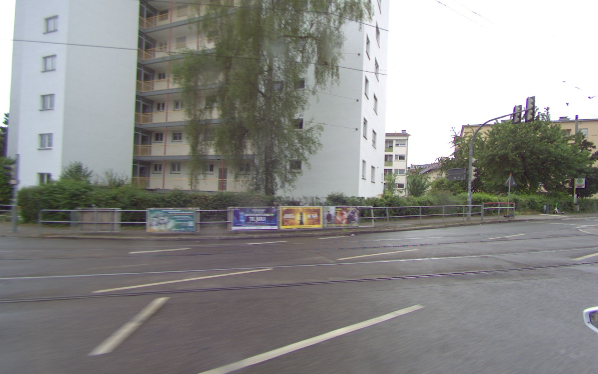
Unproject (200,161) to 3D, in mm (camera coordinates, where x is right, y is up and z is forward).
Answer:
(-5354, 1398, 16305)

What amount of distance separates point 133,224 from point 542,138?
1466 inches

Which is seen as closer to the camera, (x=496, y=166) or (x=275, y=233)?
(x=275, y=233)

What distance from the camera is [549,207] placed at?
95.2ft

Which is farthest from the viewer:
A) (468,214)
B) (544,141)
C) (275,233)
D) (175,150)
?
(544,141)

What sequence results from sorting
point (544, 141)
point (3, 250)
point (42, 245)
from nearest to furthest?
point (3, 250), point (42, 245), point (544, 141)

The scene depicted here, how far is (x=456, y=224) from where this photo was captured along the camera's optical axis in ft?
50.3

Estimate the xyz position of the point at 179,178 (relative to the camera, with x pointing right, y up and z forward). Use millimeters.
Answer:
(-10812, 963, 27328)

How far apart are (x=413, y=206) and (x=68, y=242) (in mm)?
16946

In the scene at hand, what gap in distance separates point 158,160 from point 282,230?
2089 centimetres

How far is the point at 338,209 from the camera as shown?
1361 centimetres

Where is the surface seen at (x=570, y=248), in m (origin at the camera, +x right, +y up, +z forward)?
(7.53, -1.58, 8.57)

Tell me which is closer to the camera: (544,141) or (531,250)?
(531,250)

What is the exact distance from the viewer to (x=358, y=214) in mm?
16475

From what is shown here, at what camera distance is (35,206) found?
1611 cm

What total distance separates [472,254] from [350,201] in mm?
9256

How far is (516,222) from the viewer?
54.2 ft

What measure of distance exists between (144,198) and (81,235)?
2.82m

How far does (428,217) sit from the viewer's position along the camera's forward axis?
17708mm

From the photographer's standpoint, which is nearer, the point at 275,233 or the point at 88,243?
the point at 88,243

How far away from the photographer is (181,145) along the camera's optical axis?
27456 millimetres

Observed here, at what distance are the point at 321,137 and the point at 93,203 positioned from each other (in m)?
13.5

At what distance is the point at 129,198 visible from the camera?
1413cm
